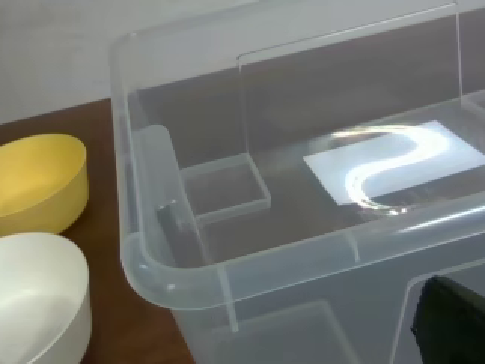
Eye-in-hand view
**In a straight line, how far is the white bowl at column 14, row 283 from the fingertips? Give it in m.**
0.281 metres

**How far forward of the tool tip is the yellow bowl at column 21, row 190, along the tool axis? Give it in m.**
0.307 metres

**Left or right: which way must the jaws travel to line up with the yellow bowl at column 21, row 190?**
left

